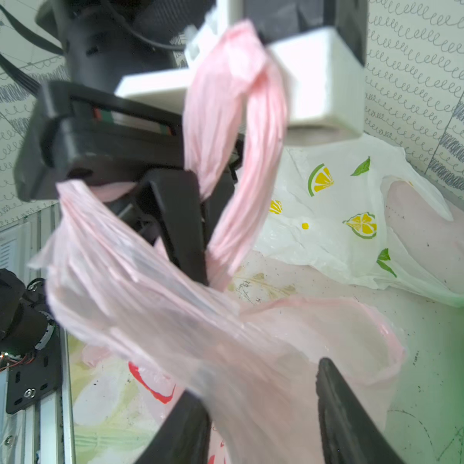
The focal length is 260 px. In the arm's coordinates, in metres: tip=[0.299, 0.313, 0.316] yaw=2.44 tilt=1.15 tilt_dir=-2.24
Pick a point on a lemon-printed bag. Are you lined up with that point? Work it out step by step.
Lemon-printed bag: at (328, 231)
Where the gripper would land, going straight down: (281, 432)
Offset right in the picture ≈ 0.086 m
Offset up in the picture ≈ 0.236 m
Picture right, in the arm's axes = (cos(yaw), sin(yaw)) = (cos(2.44), sin(2.44)) = (-0.764, 0.645)
Picture up, in the arm's axes = (-sin(yaw), cos(yaw)) = (-0.645, -0.764)
Move = offset right · picture right + offset up · picture up = 0.086 · (-0.764, 0.645) + 0.236 · (-0.645, -0.764) = (-0.218, -0.125) m
Target = tip + move = (0.299, 0.313) + (-0.218, -0.125) = (0.081, 0.188) m
Distance to move = √((-0.218)² + (-0.125)²) = 0.251 m
Lined up (within 0.02 m)? 0.251 ≥ 0.02, so no
